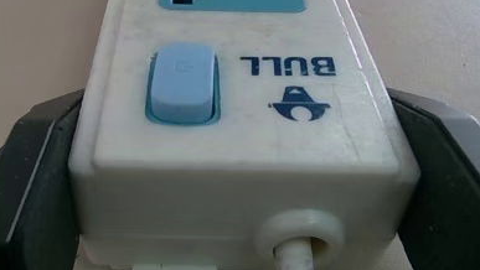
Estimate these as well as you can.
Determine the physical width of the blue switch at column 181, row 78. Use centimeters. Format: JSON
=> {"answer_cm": 1.1}
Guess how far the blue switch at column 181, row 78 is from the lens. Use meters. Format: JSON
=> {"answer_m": 0.087}
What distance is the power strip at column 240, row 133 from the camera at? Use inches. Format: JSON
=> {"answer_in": 3.2}
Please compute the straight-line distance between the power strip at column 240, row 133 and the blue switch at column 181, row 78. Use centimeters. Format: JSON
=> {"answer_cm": 1.4}
